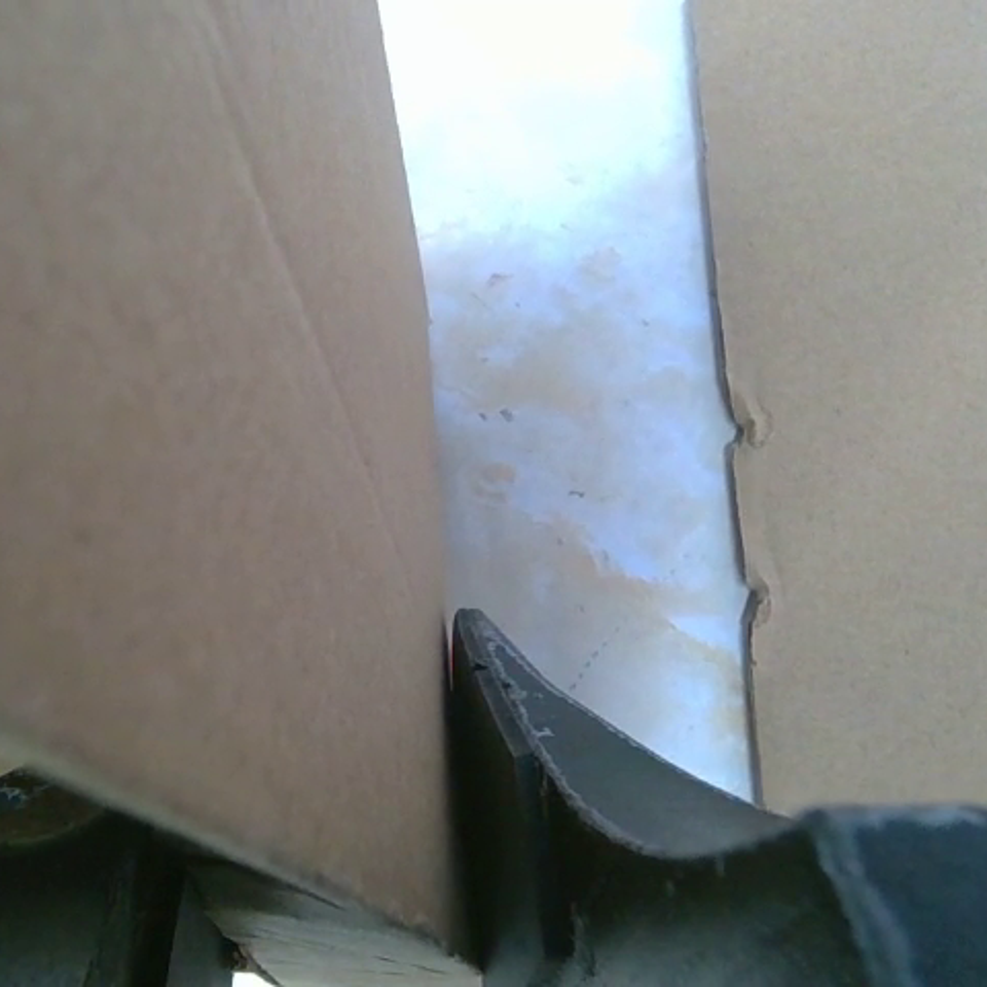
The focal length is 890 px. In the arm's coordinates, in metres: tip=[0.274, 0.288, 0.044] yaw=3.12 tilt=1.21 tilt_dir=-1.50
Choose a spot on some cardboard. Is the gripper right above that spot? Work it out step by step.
Cardboard: pixel (981, 163)
Spot straight below the gripper: (402, 651)
Gap right in the image ≈ 0.120 m
Gap up in the image ≈ 0.091 m
Image right, in the arm's axes = (cos(yaw), sin(yaw)) = (cos(3.12), sin(3.12)) = (-1.000, 0.022)
Image up, in the arm's axes = (-sin(yaw), cos(yaw)) = (-0.022, -1.000)
Move = gap right · image right + gap up · image up = 0.120 · (-1.000, 0.022) + 0.091 · (-0.022, -1.000) = (-0.122, -0.088) m
New position = tip + move = (0.274, 0.288) + (-0.122, -0.088) = (0.152, 0.200) m
Length of the move = √((-0.122)² + (-0.088)²) = 0.150 m
Lined up (within 0.02 m)? 0.150 ≥ 0.02, so no
